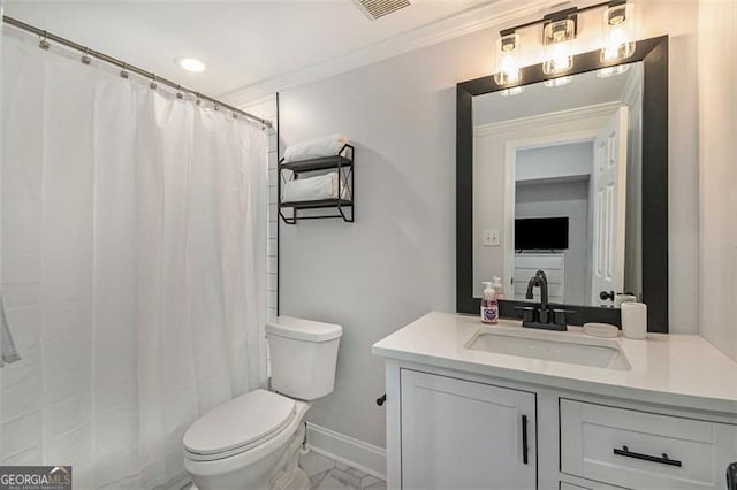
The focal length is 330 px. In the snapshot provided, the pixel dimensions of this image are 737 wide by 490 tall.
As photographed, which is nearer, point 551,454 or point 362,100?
point 551,454

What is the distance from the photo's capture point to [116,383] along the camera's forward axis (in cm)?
142

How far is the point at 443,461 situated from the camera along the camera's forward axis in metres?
1.04

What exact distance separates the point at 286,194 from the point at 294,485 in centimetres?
153

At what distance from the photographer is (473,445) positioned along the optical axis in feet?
3.29

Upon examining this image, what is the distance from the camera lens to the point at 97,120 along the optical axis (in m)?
1.37

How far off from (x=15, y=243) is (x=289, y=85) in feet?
5.10

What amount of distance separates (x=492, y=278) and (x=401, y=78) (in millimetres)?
1109

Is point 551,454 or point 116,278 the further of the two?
point 116,278

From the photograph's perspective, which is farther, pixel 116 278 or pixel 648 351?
pixel 116 278

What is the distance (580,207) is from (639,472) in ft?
3.01

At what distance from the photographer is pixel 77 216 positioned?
1315mm

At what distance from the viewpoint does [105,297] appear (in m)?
1.39

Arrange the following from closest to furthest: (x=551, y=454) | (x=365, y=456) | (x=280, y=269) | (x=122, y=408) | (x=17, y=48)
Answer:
(x=551, y=454), (x=17, y=48), (x=122, y=408), (x=365, y=456), (x=280, y=269)

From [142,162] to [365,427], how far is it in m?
1.73

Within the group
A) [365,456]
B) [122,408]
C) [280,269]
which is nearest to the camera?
[122,408]

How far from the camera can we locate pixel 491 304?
4.59 ft

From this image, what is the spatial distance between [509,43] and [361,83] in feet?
2.53

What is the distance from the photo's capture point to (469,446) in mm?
1009

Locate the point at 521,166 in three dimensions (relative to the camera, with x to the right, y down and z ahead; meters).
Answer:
(0.67, -0.35, 1.46)

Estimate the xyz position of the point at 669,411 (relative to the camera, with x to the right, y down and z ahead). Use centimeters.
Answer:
(73, 40, 80)

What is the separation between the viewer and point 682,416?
31.1 inches

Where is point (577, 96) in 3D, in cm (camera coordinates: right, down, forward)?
(85, -61, 135)
